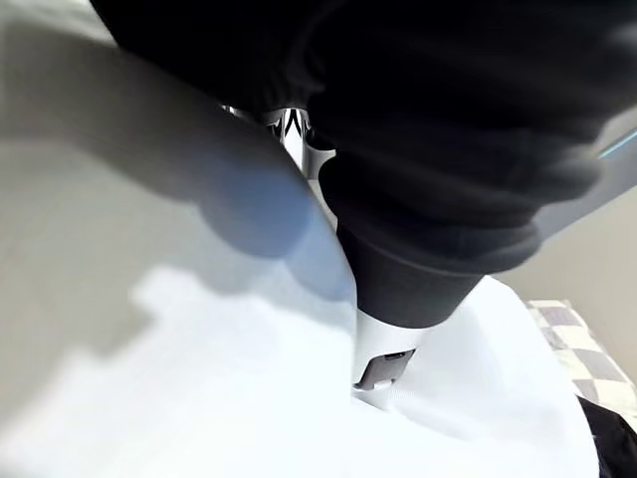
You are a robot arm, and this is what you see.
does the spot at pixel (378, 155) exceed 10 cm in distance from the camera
No
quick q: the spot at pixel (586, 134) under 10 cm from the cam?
Yes
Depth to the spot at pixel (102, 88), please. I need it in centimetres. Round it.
7 cm
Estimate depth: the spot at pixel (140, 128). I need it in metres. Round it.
0.07 m
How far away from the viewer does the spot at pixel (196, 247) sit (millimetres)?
69 mm
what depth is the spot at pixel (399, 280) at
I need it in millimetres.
84 mm
